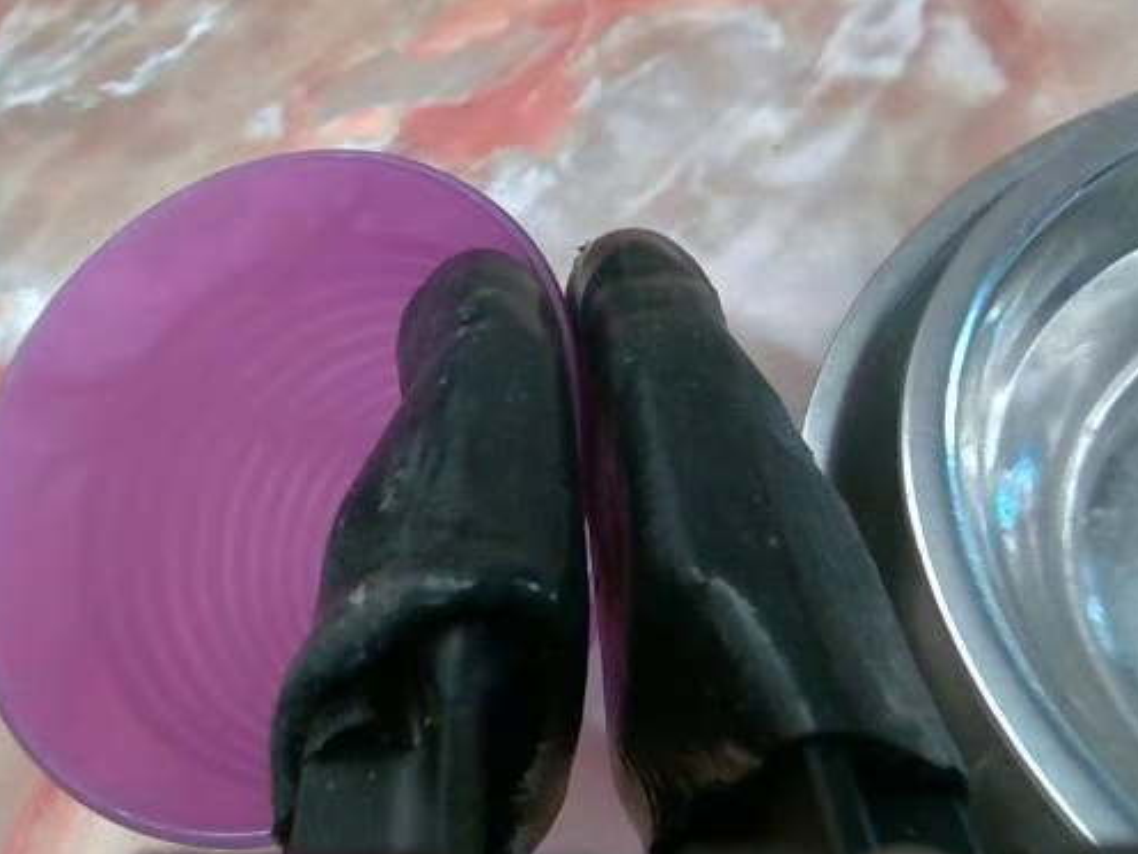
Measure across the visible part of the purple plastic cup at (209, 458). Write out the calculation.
Actual size ≈ 8.8 cm
Opposite edges: (54, 779), (356, 155)
Apparent size = √((356 − 54)² + (779 − 155)²) = 693 px
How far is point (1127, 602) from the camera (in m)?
0.15
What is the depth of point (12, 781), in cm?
19.7
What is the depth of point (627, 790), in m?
0.07
